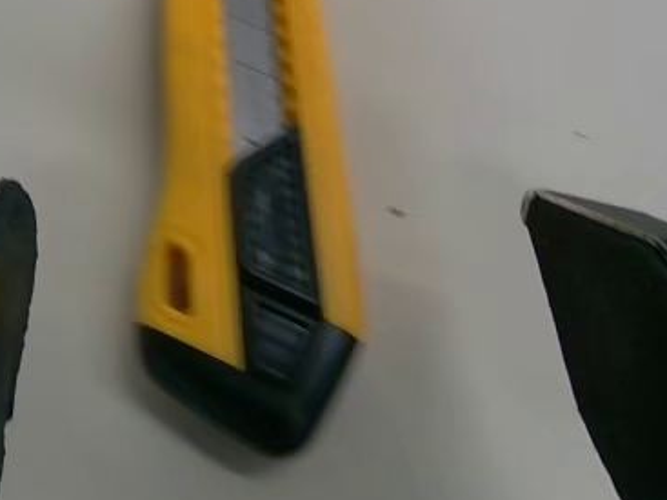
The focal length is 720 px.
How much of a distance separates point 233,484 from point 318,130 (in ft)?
0.18

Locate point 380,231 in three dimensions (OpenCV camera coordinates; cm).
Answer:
(0.7, -0.3, 11.7)

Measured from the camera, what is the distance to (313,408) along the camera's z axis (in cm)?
9.9

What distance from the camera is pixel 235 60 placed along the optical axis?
11.4 cm

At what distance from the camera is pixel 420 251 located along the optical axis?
116mm

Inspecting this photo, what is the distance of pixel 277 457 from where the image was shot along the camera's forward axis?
101mm

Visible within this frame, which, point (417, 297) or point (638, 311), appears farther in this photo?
point (417, 297)

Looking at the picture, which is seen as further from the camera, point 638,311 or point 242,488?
point 242,488

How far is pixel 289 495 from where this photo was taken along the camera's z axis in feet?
0.34

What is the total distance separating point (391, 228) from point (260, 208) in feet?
0.08

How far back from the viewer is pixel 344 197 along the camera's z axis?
4.37 inches

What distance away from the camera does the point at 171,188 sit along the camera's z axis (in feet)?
0.35

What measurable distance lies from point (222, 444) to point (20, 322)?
1.37 inches

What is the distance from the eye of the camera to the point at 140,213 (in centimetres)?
11.1

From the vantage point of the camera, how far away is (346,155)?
0.394ft

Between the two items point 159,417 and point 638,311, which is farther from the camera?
point 159,417

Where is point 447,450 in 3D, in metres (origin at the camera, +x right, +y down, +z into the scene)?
(0.016, 0.028, 0.106)

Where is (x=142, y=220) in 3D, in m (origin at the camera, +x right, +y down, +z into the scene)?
(-0.030, -0.005, 0.111)

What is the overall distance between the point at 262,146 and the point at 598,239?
5.0 centimetres

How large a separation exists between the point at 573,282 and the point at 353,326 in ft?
0.10
